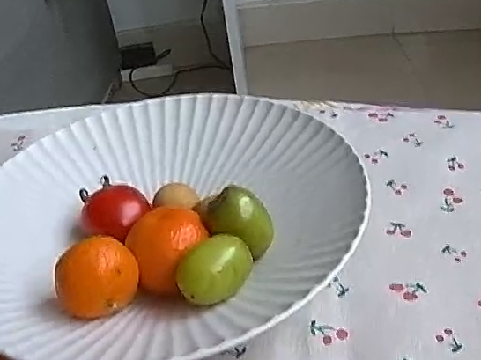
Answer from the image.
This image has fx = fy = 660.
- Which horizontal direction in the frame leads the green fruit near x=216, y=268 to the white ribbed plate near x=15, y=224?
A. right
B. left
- B. left
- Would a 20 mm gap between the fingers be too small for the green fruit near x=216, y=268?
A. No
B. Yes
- B. Yes
